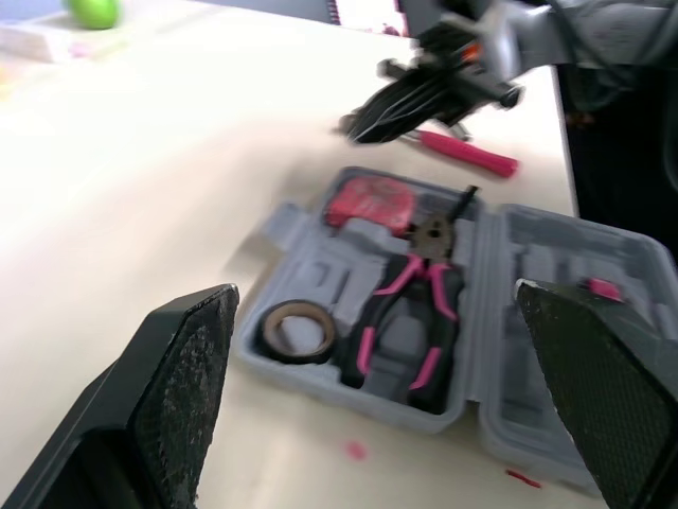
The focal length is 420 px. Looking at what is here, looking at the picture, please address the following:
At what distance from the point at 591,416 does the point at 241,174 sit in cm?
33.6

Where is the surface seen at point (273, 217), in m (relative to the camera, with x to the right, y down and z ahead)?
(-0.048, -0.027, 0.302)

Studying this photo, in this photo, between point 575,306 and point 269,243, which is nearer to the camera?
point 575,306

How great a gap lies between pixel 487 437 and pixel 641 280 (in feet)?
0.578

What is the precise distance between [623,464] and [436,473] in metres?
0.139

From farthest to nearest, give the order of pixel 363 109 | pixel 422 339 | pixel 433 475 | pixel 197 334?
pixel 363 109 → pixel 422 339 → pixel 433 475 → pixel 197 334

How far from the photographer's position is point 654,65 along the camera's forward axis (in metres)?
0.301

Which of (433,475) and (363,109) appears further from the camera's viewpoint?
(363,109)

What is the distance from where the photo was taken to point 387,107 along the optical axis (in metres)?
0.279

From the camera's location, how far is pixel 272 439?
195mm

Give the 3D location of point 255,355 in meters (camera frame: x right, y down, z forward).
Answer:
(-0.045, 0.053, 0.220)

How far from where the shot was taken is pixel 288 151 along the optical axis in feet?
1.315

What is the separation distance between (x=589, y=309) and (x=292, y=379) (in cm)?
16.3

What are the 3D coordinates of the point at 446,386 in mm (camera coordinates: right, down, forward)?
(53, 65, 208)

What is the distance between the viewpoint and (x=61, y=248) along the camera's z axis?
0.290 meters

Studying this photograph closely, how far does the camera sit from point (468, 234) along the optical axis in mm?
303

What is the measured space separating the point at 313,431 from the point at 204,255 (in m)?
0.146

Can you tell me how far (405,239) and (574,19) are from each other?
0.640 ft

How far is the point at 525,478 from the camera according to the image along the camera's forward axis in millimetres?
187

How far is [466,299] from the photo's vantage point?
0.847 feet

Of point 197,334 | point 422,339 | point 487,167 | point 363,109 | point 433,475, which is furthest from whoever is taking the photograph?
point 487,167

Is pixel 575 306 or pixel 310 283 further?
pixel 310 283

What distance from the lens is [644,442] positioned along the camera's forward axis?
61 millimetres
